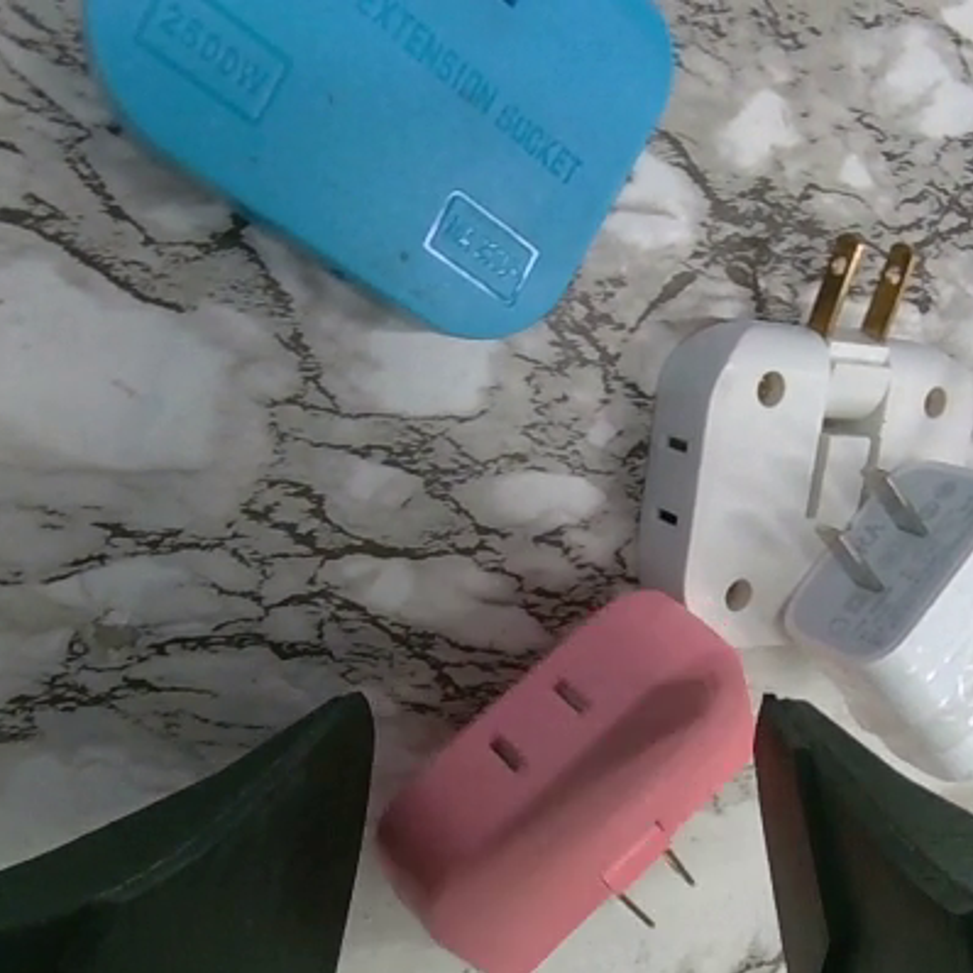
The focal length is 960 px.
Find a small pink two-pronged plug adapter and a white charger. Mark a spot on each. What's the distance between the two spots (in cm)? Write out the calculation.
Small pink two-pronged plug adapter: pixel (561, 783), depth ≈ 15.2 cm
White charger: pixel (937, 612), depth ≈ 15.5 cm
Difference in the image plane ≈ 6.7 cm
Depth difference = 15.5 - 15.2 = 0.3 cm
Straight-line distance = sqrt(difference in the image plane^2 + depth difference^2) = sqrt(6.7^2 + 0.3^2) = 6.7 cm
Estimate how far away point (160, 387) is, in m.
0.13
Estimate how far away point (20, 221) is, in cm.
11.5
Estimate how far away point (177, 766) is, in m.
0.14
